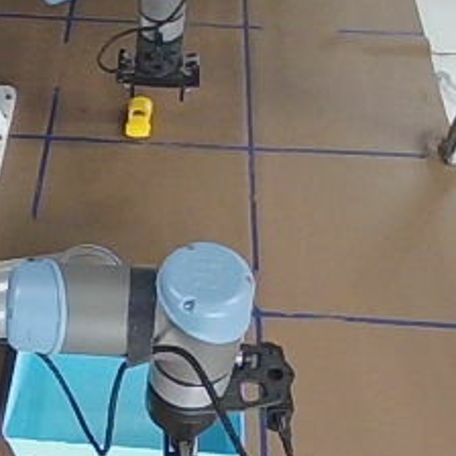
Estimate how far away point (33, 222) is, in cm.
135.4
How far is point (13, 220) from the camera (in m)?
1.356
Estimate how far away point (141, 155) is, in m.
1.455
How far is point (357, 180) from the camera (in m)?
1.419
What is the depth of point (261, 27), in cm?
169.7
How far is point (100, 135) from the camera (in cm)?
148.6
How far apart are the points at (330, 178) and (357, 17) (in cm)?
54.3
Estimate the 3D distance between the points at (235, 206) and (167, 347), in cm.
84.5
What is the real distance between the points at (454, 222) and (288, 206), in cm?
29.7
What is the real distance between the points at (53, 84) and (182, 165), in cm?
35.1
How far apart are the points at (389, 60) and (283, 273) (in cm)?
66.9
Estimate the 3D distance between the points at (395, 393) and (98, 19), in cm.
108.4
